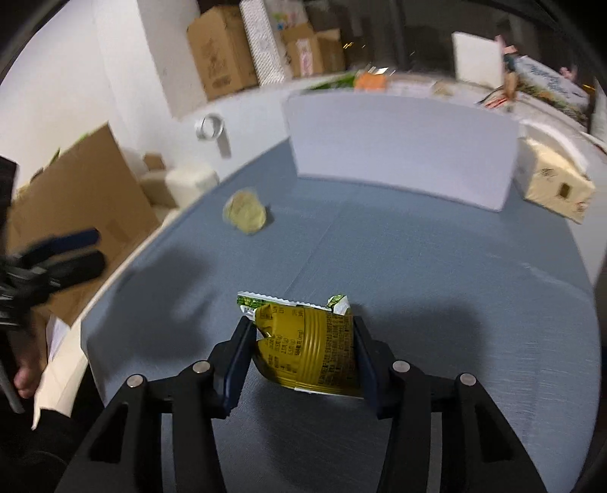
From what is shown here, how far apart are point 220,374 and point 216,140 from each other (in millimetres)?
770

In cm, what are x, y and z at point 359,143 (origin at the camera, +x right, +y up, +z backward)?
(7.0, 14.0, -24.1)

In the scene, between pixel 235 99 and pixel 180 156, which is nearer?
pixel 235 99

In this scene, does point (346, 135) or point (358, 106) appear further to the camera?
point (346, 135)

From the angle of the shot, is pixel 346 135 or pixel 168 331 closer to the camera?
pixel 168 331

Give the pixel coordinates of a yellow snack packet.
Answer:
(307, 345)

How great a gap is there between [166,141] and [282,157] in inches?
29.84

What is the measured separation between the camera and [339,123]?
23.4 centimetres

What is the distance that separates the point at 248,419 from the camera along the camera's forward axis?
4.74 inches

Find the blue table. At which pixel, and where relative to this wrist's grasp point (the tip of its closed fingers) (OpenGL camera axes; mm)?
(436, 273), offset (111, 27, -38)

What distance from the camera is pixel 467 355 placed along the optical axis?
4.59 inches

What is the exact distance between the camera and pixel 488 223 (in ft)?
0.623

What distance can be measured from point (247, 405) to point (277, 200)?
9.16 inches

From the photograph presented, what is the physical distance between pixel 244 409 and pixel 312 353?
0.075 metres

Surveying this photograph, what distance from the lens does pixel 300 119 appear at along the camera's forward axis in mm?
251

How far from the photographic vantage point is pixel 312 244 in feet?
0.712

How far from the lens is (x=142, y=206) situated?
0.716 metres

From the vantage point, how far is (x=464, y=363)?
0.114 m

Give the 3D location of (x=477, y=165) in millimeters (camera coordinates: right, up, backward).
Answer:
(192, 105, -180)
